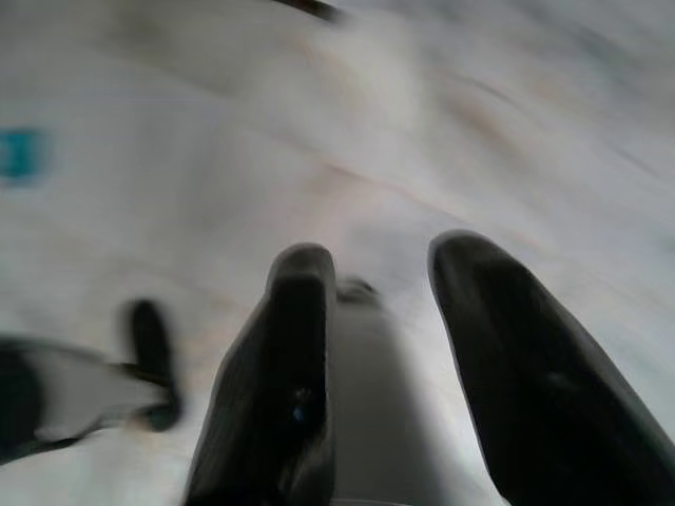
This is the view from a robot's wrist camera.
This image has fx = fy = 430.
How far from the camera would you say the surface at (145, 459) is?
around 63.9 cm
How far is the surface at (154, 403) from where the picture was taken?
around 59.1 cm
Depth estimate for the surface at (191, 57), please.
around 74.1 cm
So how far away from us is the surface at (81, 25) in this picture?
around 76.2 cm
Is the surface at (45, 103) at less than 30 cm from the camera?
no
